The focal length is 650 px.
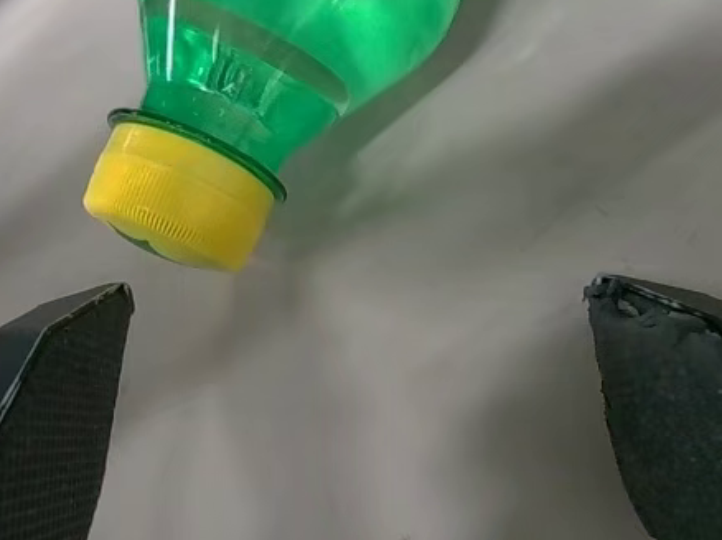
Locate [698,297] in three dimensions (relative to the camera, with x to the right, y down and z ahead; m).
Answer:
(0.042, 0.003, 0.085)

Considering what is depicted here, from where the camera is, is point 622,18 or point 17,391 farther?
point 622,18

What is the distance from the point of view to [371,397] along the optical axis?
110 mm

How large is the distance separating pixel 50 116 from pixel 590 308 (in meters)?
0.140

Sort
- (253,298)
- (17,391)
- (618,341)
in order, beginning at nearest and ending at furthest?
(17,391) < (618,341) < (253,298)

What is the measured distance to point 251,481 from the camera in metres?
0.112

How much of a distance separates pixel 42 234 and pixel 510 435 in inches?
4.54

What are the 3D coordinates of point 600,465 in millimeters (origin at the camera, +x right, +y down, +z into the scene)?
(33, 27, 94)

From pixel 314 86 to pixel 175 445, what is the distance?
6.9 cm

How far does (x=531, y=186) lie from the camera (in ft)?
0.364

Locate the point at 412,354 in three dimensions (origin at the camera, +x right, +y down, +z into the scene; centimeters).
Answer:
(0.8, 1.4, 11.0)

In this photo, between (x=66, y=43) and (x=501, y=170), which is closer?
(x=501, y=170)

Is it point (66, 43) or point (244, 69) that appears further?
point (66, 43)

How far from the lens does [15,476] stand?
0.061 m

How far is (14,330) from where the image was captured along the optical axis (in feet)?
0.238

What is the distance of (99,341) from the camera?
8.5 cm

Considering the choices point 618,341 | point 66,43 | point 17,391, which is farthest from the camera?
point 66,43

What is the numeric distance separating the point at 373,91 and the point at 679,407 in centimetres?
6.9

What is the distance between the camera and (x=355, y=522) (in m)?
0.104

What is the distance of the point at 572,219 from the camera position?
107 millimetres

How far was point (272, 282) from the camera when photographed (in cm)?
12.3

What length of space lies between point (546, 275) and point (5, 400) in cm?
7.9
